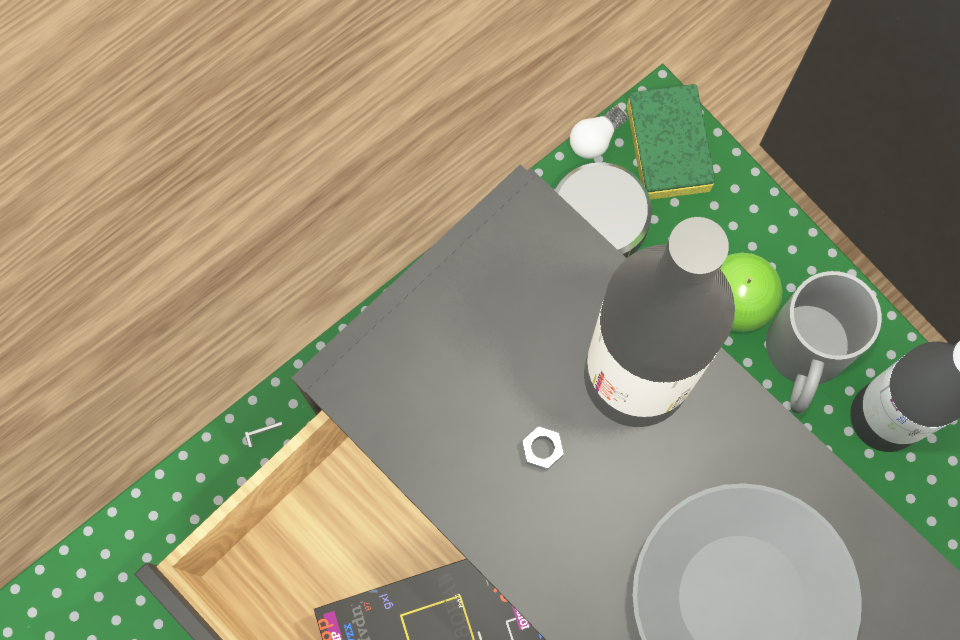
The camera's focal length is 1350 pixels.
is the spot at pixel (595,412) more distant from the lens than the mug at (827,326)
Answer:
No
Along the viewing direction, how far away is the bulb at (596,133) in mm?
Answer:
Around 1154 millimeters
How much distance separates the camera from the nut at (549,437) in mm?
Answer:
Around 945 millimeters
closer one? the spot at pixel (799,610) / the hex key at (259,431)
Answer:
The spot at pixel (799,610)
